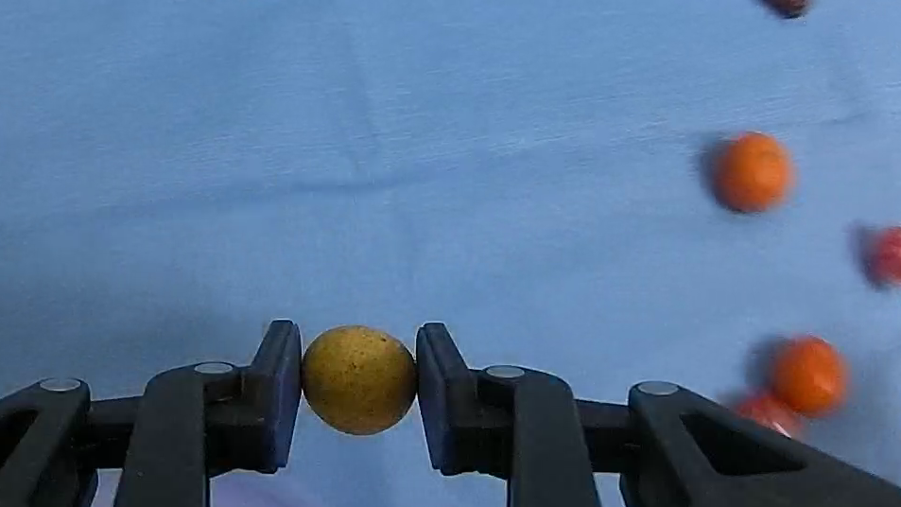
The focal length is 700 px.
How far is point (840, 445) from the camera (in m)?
0.25
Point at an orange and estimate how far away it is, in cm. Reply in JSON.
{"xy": [753, 174], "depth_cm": 28.6}
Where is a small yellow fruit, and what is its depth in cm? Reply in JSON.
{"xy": [359, 371], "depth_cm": 13.0}
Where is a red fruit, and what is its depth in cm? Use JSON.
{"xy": [894, 264], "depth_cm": 27.7}
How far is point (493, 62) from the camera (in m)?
0.32
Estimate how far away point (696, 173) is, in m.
0.31
